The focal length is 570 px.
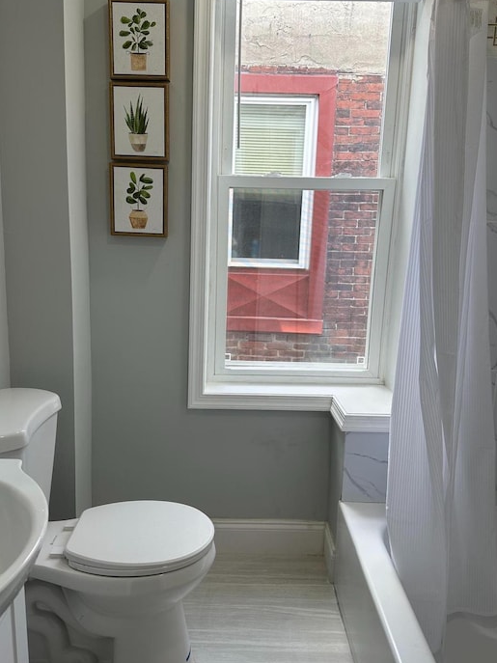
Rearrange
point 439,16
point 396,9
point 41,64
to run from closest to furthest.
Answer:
point 439,16, point 41,64, point 396,9

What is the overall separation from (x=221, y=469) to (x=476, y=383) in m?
1.01

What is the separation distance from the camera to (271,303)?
86.1 inches

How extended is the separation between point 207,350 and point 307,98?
0.98 meters

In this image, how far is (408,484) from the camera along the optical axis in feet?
5.14

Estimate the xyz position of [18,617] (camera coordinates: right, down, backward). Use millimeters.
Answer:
(-481, 597, -1198)

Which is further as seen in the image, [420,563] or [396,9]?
[396,9]

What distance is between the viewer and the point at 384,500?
193 centimetres

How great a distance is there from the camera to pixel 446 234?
141cm

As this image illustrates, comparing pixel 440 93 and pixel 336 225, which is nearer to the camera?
pixel 440 93

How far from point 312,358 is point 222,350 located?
1.16 ft

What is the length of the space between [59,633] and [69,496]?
1.42ft

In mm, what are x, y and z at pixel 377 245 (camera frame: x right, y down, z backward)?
(480, -320, -2148)

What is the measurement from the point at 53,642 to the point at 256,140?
5.62 feet

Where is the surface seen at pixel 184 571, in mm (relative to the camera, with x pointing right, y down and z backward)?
(-161, 605, -1454)

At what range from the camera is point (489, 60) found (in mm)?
1712

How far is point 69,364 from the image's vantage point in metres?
1.83

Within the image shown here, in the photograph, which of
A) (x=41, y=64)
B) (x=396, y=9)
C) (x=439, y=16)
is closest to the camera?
(x=439, y=16)

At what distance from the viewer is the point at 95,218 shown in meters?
1.95

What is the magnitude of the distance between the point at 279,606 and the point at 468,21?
1.81m

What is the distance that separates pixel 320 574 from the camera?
2142 mm

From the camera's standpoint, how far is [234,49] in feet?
6.51

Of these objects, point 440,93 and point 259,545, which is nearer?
point 440,93
